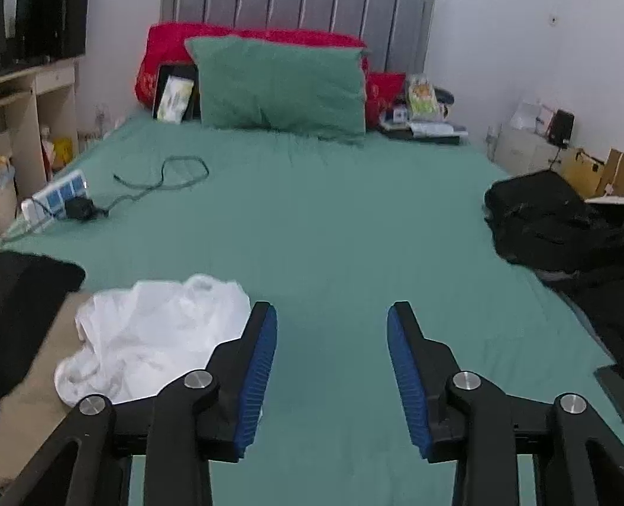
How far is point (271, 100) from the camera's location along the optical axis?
119.6 centimetres

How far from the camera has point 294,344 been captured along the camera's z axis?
1.624 feet

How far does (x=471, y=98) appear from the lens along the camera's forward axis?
197.6cm

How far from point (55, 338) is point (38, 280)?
86mm

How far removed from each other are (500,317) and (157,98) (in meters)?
1.391

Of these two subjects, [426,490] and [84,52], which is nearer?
[426,490]

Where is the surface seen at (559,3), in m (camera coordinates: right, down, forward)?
(1.653, -1.630, 1.590)

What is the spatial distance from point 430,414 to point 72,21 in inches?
80.77

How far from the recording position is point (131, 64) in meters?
1.621

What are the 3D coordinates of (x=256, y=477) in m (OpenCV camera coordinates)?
(-0.061, 0.238, 0.332)

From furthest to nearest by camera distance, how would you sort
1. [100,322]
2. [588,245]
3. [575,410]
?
[588,245], [100,322], [575,410]

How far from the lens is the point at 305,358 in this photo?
477mm

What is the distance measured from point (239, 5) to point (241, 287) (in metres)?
1.611

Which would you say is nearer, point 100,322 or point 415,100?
point 100,322

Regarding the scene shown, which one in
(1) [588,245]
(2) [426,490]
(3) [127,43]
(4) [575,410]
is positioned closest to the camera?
(4) [575,410]

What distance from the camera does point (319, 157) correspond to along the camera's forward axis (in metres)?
1.093

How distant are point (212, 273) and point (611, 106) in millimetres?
2267

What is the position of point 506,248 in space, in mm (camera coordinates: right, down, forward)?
(427, -2, 727)

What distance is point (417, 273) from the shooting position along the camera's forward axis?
0.657 meters

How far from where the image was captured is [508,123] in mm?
2065

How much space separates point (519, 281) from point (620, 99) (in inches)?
70.11

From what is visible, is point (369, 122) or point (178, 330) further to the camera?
point (369, 122)

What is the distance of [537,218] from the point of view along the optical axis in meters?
0.716
